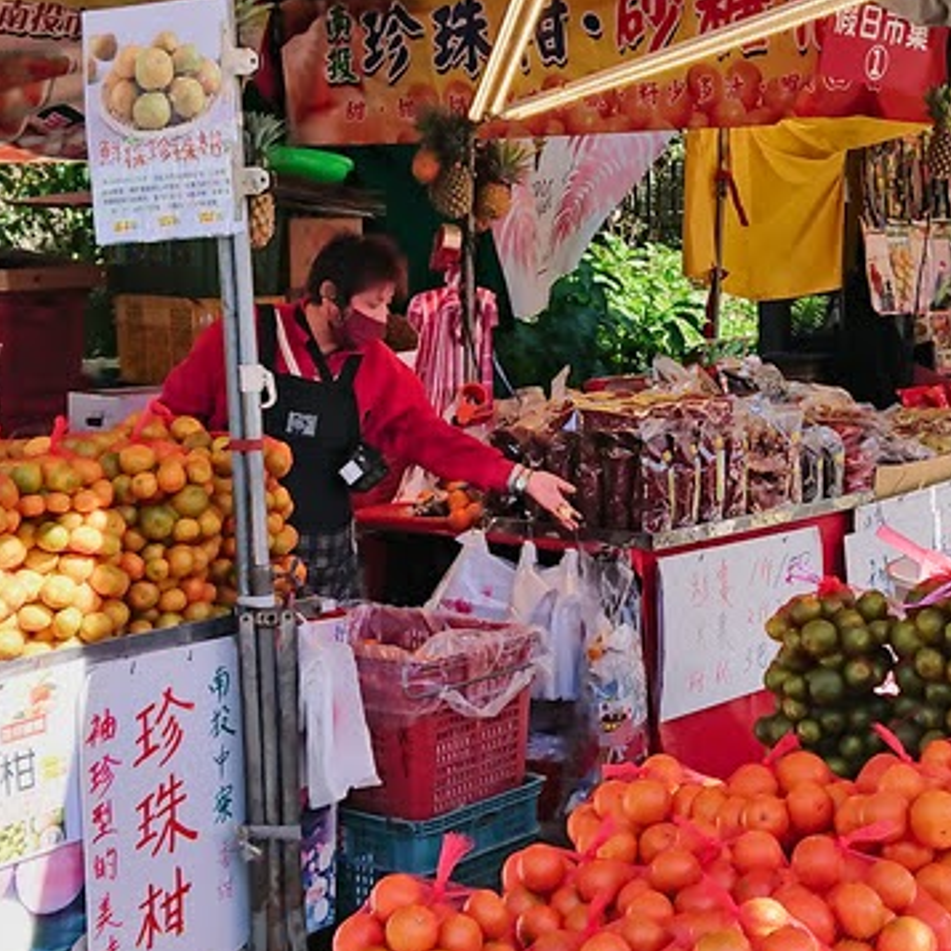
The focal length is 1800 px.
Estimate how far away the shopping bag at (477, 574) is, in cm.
565.6
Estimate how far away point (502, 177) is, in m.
8.609
